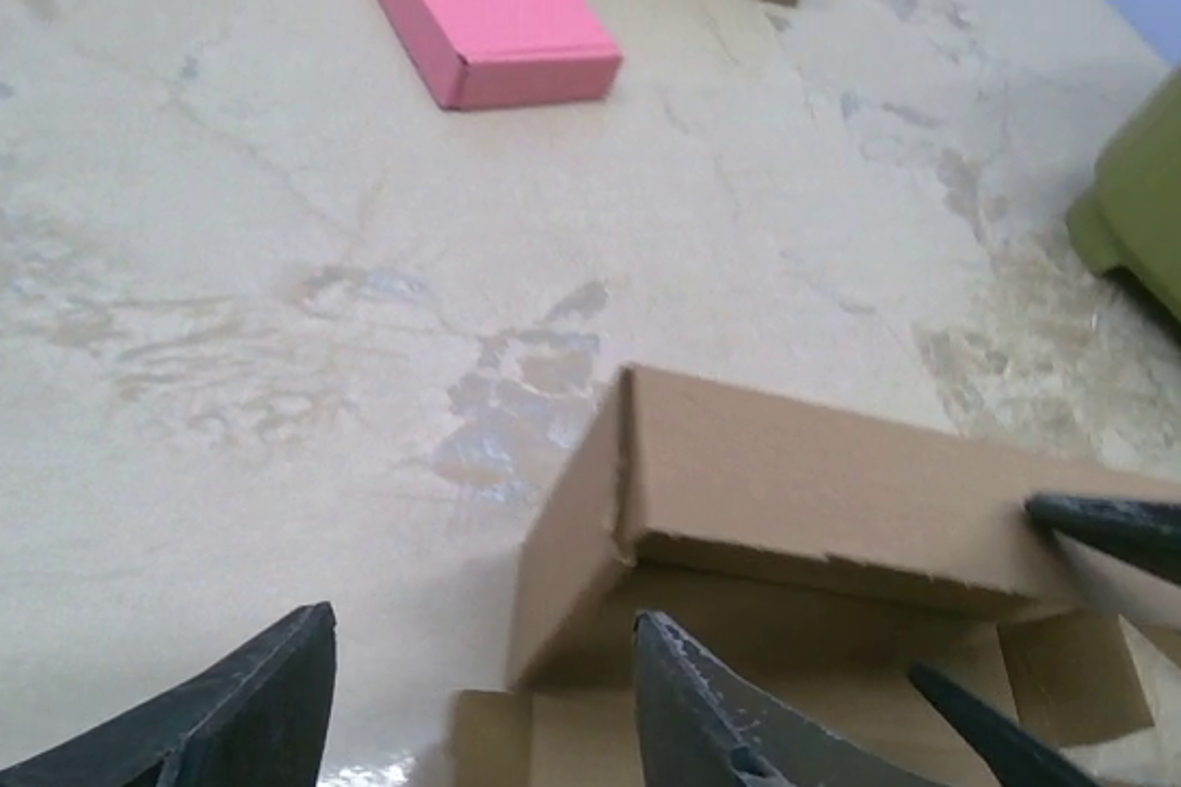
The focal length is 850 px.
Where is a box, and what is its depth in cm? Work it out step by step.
Position in the image: (498, 35)
Edge pixels: (401, 37), (611, 37)
Apparent size = 611 - 401 = 210 px
True size ≈ 9.6 cm
Depth = focal length · true size / apparent size = 850 · 9.6 / 210 = 38.9 cm
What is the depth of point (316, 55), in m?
0.367
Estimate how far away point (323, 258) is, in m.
0.311
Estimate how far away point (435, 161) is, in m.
0.352
